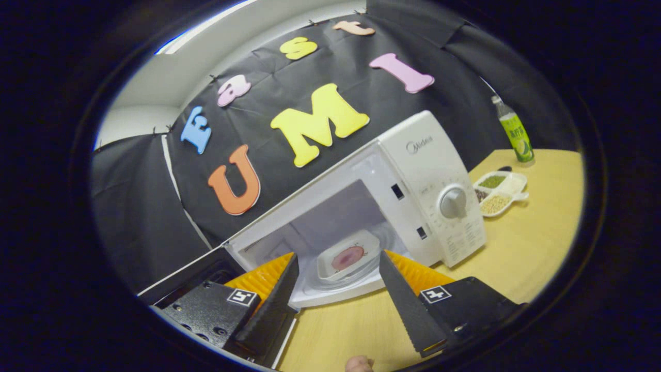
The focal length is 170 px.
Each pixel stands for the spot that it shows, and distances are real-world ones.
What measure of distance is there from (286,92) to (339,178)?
24.97 inches

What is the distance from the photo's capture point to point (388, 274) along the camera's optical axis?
0.383 ft

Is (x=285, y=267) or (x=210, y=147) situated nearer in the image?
(x=285, y=267)

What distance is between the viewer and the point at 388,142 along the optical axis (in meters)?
0.158

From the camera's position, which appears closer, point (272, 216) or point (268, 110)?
point (272, 216)

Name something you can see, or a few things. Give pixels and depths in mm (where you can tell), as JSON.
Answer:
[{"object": "wooden table", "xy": [531, 243]}, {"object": "green bottle", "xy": [511, 128]}, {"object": "microwave", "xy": [434, 171], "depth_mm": 155}]

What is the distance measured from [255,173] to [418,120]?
2.102 feet

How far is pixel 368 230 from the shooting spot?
39.2cm

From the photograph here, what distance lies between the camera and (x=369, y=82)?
50.0 centimetres

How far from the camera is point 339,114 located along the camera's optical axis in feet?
1.809

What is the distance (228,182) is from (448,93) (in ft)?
3.456

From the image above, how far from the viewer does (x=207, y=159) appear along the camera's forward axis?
0.629m

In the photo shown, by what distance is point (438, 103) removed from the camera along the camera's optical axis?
450 millimetres

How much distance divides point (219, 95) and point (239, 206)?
689 millimetres

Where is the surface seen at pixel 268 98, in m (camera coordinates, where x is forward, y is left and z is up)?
(0.601, 0.289, 0.464)

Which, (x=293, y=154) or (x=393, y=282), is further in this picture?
(x=293, y=154)

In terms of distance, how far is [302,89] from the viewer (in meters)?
0.566

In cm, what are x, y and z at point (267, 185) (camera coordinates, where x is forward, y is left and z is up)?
(63.5, 26.5, 1.3)
